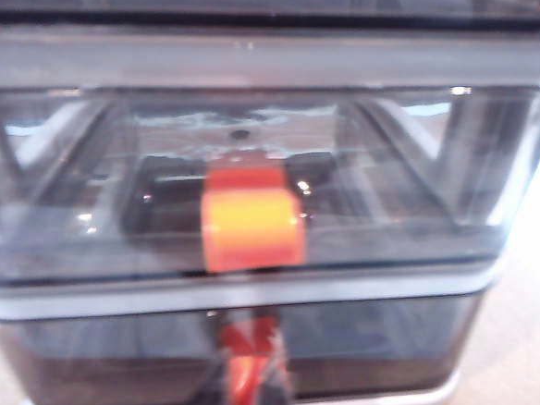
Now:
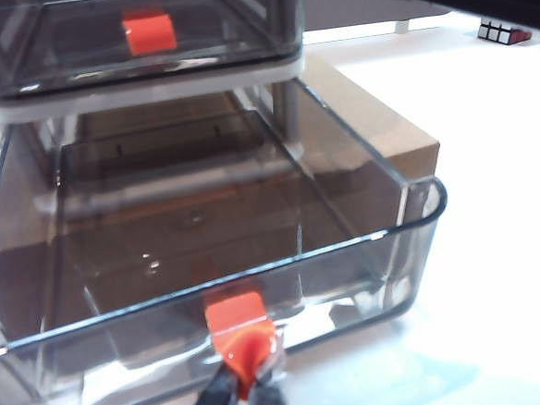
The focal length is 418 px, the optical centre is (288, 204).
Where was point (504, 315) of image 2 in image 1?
out of view
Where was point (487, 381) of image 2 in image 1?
out of view
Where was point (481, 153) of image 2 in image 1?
out of view
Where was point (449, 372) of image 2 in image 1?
out of view
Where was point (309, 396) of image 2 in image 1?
out of view
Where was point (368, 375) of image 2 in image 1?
out of view
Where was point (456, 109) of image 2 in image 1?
out of view
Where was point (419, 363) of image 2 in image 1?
out of view
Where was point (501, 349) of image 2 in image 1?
out of view
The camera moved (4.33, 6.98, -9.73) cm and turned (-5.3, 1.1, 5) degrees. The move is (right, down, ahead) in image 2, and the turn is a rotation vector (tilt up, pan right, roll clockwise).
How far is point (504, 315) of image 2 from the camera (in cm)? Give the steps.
Same point in image 1: out of view, so can't triangulate
Depth by eye ~ 25.5 cm
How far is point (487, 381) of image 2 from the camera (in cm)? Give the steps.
Same point in image 1: out of view, so can't triangulate
Depth by eye ~ 22.0 cm
